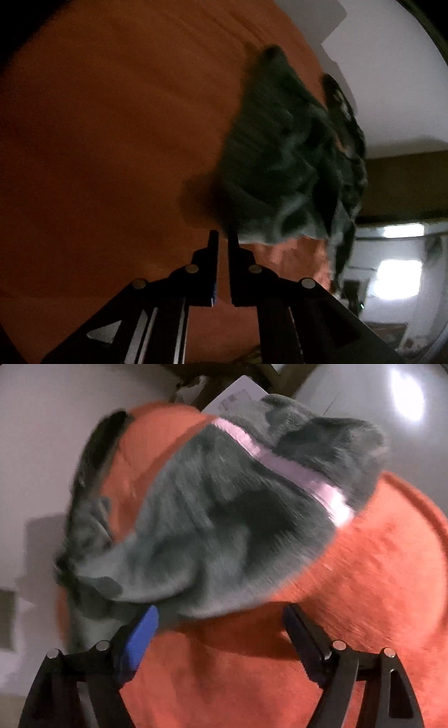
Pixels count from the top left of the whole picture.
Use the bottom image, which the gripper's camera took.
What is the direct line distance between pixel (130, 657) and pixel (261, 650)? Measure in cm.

Approximately 9.1 cm.

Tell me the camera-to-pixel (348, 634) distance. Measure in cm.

Approximately 9.4 cm.

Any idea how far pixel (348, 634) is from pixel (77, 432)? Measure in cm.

Approximately 135.1 cm.

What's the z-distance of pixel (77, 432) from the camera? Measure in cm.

Approximately 74.5 cm.

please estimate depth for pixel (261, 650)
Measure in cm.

Approximately 12.1 cm.

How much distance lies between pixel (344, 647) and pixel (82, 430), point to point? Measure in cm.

Approximately 134.8 cm.

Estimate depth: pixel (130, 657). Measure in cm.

Approximately 6.8 cm.

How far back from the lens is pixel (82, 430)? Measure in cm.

Approximately 76.2 cm.

